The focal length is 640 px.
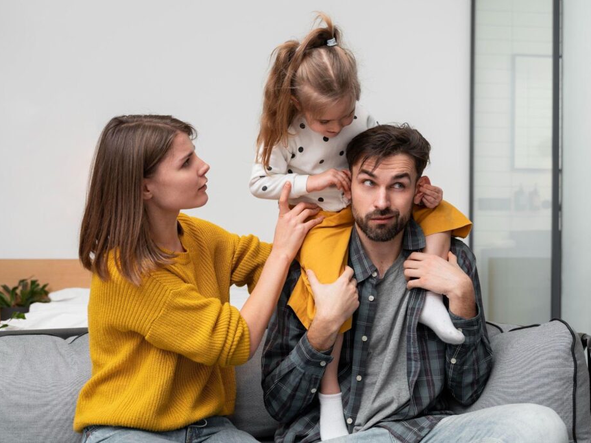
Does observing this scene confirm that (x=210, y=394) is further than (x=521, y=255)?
No

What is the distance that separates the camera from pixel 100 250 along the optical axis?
4.92 feet

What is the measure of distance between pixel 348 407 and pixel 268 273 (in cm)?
41

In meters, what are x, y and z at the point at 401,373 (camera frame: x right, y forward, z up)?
(0.28, 1.71, -0.41)

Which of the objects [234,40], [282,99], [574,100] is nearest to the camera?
[282,99]

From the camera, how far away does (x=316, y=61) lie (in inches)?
71.3

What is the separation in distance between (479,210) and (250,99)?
1.78m

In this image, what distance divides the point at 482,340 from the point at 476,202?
9.72 ft

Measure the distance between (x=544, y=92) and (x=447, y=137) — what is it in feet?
3.83

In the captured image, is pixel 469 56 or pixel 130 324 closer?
pixel 130 324

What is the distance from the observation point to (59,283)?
4411 mm

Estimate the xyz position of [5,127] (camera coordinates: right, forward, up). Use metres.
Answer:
(-1.96, 4.38, 0.64)

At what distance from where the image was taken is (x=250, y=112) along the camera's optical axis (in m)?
4.51

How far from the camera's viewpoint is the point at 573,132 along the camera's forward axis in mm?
3264

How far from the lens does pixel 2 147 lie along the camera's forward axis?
14.4ft

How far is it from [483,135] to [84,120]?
2.74 metres

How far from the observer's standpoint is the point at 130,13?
174 inches

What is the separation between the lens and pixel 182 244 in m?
1.69

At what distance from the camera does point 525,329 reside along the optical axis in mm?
1804

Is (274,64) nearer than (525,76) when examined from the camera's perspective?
Yes

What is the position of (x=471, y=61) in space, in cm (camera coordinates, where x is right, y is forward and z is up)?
(127, 466, 116)

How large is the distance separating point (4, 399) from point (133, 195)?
2.17 feet

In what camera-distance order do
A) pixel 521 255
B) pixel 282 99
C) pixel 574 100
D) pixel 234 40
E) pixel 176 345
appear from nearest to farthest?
1. pixel 176 345
2. pixel 282 99
3. pixel 574 100
4. pixel 521 255
5. pixel 234 40
